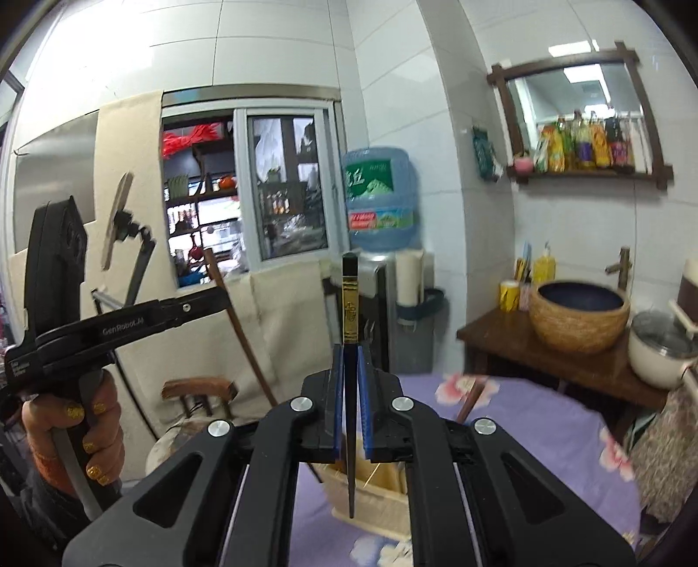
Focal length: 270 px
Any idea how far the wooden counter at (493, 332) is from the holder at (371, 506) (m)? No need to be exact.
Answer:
0.76 metres
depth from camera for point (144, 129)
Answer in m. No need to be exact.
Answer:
0.68 metres
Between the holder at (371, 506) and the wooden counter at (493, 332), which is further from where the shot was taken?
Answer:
the wooden counter
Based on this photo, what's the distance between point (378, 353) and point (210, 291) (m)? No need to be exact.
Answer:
0.86 metres
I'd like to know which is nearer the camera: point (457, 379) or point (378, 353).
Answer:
point (457, 379)
